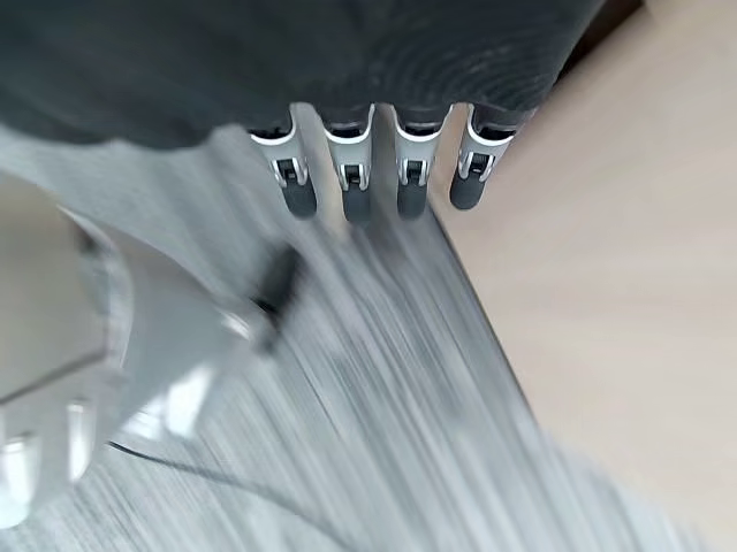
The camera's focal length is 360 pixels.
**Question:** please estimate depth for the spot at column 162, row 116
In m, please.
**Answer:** It's roughly 0.074 m from the lens.

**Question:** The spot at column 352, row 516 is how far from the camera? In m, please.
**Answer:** Looks like 0.640 m.

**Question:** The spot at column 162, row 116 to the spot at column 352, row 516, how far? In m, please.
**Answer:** Roughly 0.714 m in a straight line.

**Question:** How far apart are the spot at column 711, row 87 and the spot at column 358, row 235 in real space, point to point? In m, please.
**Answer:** That's roughly 0.480 m.

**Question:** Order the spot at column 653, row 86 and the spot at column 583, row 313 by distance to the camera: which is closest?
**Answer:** That would be the spot at column 653, row 86.

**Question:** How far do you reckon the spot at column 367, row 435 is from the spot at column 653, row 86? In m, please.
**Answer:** About 0.589 m.

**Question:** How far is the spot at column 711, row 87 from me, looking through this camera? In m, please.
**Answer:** 0.197 m, roughly.

